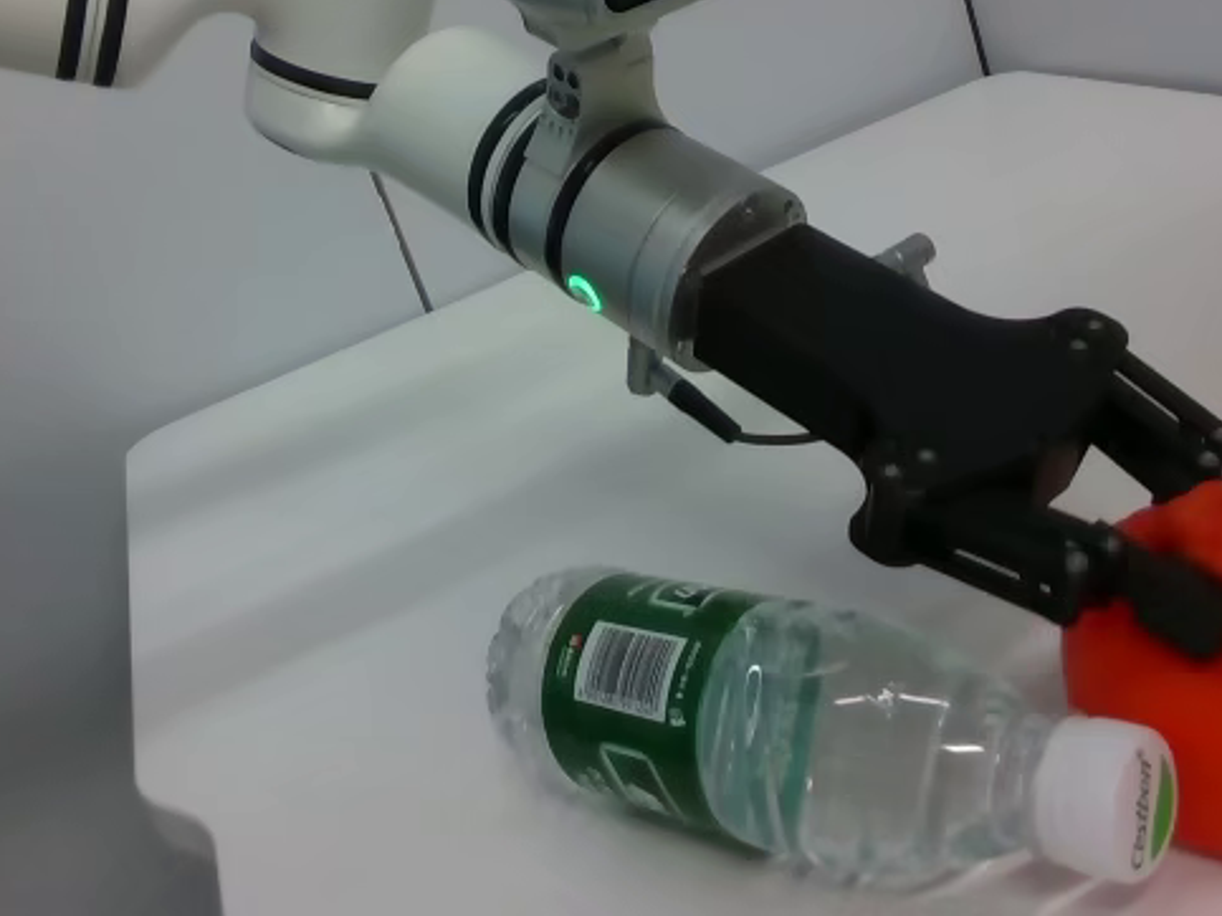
Question: One statement says the bottle seen at (800, 732) is right of the image centre; another says it is left. Which should be accepted, the second or the first?
Answer: the first

Question: To centre the bottle seen at (800, 732) in the photo, should the bottle seen at (800, 732) be slid right or left, as seen from the camera?
Answer: left

